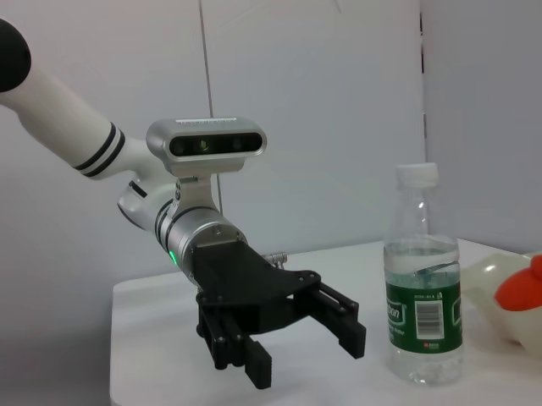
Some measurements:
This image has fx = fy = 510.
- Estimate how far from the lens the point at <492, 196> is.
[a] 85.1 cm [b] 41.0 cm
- a
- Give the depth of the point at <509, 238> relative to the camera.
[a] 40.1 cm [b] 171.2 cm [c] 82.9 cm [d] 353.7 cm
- c
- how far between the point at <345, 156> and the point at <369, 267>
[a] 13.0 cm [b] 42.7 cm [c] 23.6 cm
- c
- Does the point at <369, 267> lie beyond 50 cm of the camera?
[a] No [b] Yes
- b
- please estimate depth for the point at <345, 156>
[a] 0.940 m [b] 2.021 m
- a
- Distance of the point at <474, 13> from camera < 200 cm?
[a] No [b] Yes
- b
